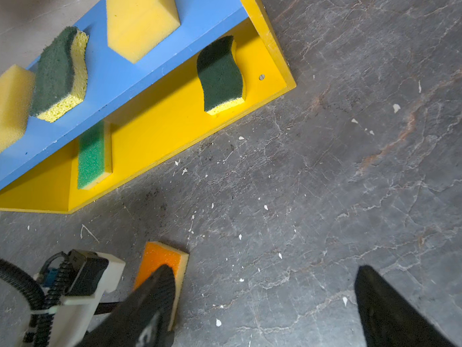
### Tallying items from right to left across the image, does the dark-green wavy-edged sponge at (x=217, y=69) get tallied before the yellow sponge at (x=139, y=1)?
yes

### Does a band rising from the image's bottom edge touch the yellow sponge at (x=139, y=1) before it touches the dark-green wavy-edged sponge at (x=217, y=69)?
no

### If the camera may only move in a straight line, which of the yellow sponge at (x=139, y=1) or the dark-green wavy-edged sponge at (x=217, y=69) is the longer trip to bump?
the dark-green wavy-edged sponge

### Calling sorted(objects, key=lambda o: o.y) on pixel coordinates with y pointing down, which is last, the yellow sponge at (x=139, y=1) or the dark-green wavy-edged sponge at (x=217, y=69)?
the dark-green wavy-edged sponge

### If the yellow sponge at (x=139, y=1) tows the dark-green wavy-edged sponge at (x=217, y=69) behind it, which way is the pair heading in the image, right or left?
left

